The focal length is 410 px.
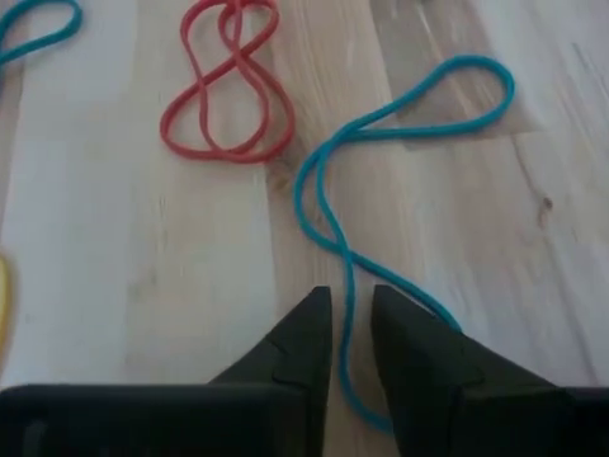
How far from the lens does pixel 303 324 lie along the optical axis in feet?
0.266

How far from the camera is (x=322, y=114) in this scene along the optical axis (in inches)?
4.77

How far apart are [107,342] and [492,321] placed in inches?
3.79

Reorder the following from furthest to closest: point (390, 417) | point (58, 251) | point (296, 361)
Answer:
point (58, 251), point (390, 417), point (296, 361)

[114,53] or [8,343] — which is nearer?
[8,343]

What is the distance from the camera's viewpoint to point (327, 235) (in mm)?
108

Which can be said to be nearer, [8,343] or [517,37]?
[8,343]

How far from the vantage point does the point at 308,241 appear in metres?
0.108

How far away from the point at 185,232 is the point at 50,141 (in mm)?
55

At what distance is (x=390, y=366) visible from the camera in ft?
0.289

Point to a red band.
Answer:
(223,88)

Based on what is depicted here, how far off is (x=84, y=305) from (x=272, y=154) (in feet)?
0.209

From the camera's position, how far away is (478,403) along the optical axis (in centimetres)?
5.2

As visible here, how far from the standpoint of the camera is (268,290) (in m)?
0.105

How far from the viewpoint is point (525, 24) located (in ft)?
0.436

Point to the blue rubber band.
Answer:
(317, 192)

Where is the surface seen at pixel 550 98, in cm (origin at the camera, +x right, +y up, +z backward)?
(7.4, 3.9, -12.3)

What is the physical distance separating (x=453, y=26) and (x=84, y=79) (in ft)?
0.401

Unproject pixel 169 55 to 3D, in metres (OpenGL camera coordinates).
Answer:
(-0.046, 0.059, -0.142)
